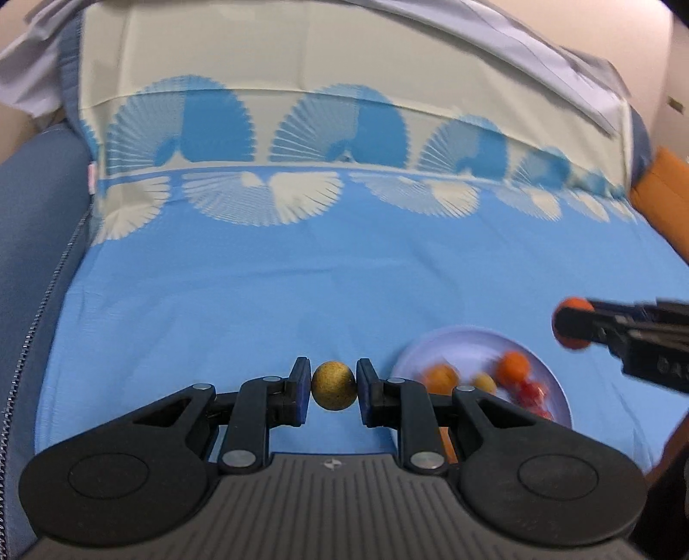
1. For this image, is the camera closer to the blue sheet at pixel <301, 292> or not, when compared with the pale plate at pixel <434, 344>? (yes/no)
No
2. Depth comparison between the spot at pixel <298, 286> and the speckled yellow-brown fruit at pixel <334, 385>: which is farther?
The spot at pixel <298, 286> is the more distant one.
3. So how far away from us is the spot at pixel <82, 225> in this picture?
I'd estimate 36.8 cm.
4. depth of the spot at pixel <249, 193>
The depth is 50.1 cm.
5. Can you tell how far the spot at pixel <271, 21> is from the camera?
It's roughly 38.4 cm from the lens.
